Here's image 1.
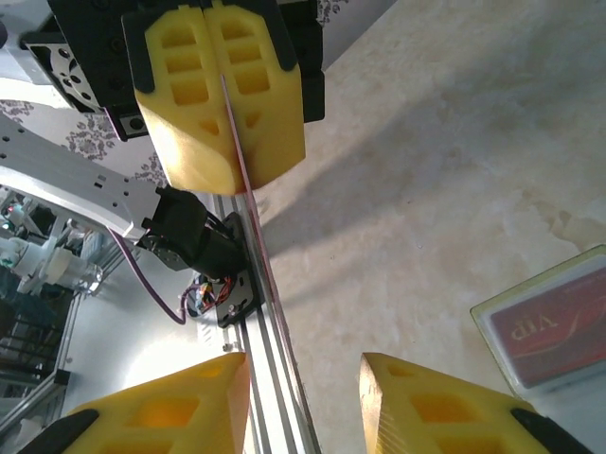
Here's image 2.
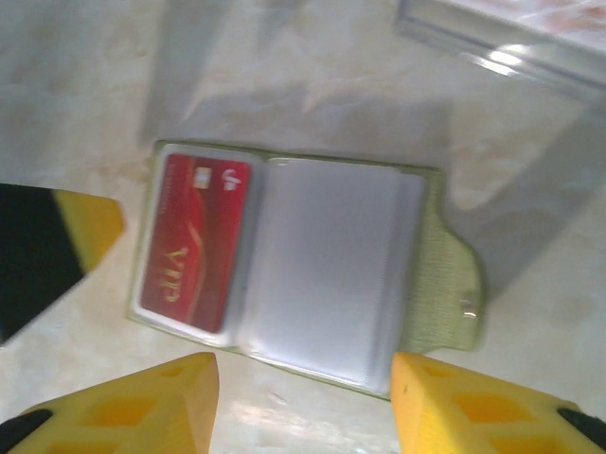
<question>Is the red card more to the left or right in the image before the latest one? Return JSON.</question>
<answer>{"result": "right"}</answer>
